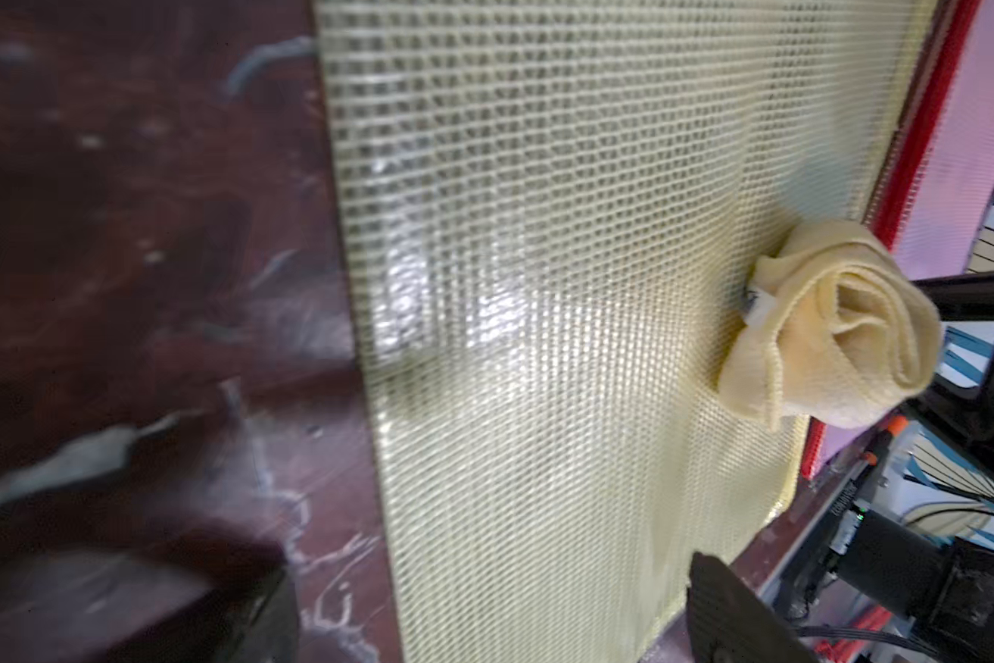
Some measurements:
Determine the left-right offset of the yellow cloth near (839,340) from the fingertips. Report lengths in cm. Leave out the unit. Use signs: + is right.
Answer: +11.7
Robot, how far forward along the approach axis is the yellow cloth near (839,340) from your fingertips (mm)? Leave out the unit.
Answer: 82
